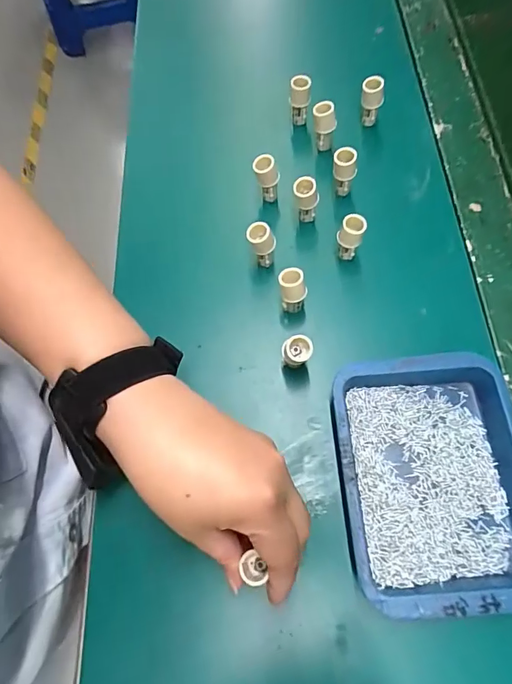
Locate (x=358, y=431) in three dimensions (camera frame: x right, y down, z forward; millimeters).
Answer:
(73, 64, 295)

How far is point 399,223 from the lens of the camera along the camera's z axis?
0.363 metres

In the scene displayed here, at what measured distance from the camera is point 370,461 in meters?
0.285

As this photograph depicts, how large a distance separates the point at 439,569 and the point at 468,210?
0.287 meters

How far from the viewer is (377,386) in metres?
0.306

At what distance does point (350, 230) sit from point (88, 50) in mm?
1535

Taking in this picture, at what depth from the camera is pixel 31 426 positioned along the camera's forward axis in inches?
11.31

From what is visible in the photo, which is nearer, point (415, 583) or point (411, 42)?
point (415, 583)

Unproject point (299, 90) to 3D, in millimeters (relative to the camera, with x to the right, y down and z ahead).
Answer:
(41, -234, 382)

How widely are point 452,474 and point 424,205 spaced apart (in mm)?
230

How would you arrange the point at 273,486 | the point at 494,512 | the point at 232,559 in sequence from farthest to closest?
the point at 494,512 > the point at 232,559 > the point at 273,486

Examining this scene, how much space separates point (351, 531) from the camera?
10.16 inches

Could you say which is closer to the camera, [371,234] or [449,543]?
[449,543]

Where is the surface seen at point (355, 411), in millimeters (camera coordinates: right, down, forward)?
(72, 51, 300)

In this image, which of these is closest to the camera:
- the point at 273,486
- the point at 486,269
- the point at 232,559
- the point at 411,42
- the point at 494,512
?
the point at 273,486

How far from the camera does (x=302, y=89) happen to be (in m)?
0.383

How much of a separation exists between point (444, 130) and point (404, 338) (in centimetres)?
21.6

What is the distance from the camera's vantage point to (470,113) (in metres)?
0.404

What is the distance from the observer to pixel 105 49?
138.0 centimetres

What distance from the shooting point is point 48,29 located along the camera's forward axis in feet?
5.813

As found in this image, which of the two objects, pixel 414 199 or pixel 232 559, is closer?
pixel 232 559

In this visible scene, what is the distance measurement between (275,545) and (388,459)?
11.3 cm

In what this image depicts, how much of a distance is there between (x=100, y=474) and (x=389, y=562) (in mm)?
191
